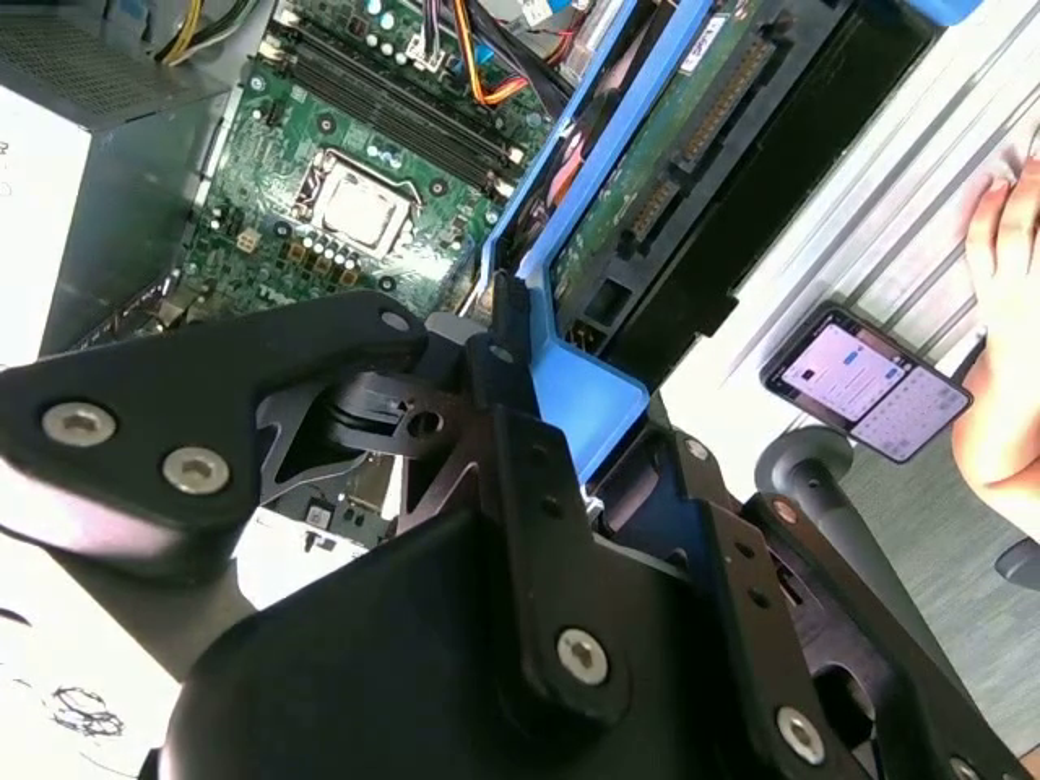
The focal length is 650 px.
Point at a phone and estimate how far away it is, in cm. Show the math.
Position in the image: (839, 369)
Edges: (839, 428), (895, 343)
Size in pixels = sqrt((895 - 839)^2 + (428 - 343)^2) = 102 px
True size: about 7.8 cm
Depth = focal length * true size / size in pixels = 650 * 7.8 / 102 = 49.7 cm
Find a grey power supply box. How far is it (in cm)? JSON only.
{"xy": [106, 130], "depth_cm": 26.2}
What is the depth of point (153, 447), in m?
0.07
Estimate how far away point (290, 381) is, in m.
0.09
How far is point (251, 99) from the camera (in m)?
0.38
